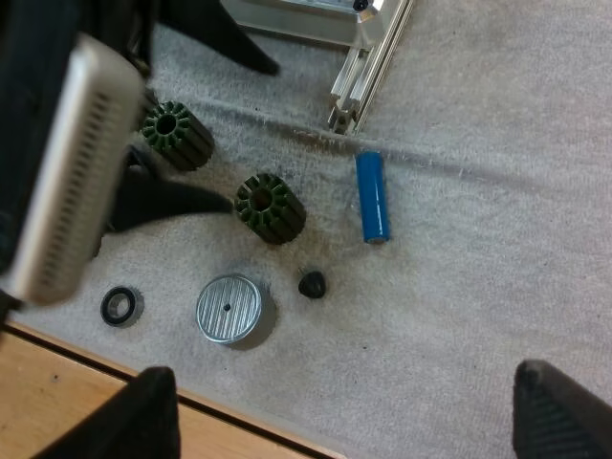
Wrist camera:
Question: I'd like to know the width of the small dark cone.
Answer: 2 cm

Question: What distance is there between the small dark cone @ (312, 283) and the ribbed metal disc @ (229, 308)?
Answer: 6 cm

